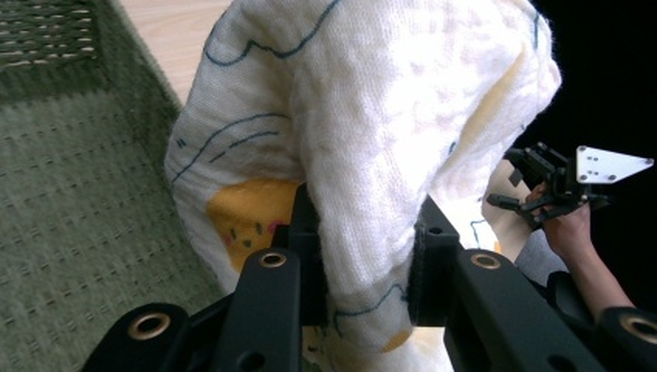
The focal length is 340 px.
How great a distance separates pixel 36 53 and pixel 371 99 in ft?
1.086

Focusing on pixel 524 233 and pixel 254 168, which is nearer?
pixel 254 168

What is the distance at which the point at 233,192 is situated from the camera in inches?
4.06

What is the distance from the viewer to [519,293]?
62 mm

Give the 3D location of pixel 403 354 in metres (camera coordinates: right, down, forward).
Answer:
(0.020, 0.044, 0.088)

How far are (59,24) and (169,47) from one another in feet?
0.349

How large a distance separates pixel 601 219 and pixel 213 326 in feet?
2.390

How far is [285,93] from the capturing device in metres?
0.089

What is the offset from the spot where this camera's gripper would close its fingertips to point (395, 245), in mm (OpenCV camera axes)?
(6, 7, -34)

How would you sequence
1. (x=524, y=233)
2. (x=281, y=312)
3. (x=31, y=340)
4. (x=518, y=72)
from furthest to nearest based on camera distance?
(x=524, y=233) > (x=31, y=340) > (x=518, y=72) > (x=281, y=312)

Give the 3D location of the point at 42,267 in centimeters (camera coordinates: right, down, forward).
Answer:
(-20.2, 5.7, 23.6)

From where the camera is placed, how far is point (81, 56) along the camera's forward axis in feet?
0.969

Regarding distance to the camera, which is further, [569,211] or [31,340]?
[569,211]

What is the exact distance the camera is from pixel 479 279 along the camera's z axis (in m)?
0.067

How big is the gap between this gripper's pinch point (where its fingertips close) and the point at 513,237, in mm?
517

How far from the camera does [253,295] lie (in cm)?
6.2

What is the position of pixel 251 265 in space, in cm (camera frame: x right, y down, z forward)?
(-1.6, 1.7, 7.1)

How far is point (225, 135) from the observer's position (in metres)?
0.096

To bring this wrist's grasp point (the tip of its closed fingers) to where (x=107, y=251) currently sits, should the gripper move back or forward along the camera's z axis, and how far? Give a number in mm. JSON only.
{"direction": "forward", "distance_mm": 144}

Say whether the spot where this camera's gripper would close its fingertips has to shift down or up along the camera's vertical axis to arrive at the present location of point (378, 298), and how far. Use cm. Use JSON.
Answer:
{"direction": "down", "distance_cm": 1.9}

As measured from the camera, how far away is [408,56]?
0.246ft

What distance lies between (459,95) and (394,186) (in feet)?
0.096

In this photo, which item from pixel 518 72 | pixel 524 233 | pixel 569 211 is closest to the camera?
pixel 518 72

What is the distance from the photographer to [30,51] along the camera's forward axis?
271mm

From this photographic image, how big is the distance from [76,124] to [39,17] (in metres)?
0.080

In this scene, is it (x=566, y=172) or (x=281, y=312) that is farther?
(x=566, y=172)
